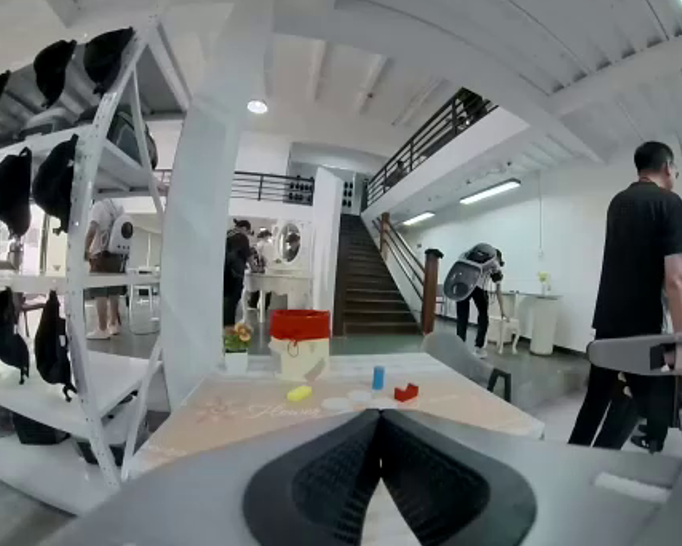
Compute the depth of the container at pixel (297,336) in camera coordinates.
Close to 63.8 centimeters.
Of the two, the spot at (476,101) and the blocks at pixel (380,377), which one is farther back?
The spot at (476,101) is the more distant one.
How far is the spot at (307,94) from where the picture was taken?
I'd say 539.3 centimeters.
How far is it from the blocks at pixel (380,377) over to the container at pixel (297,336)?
I'd say 25.2 centimeters.
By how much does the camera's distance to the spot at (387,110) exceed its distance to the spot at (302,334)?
Around 496.5 centimeters, I think.
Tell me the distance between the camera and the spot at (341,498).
Around 6.7 centimeters.
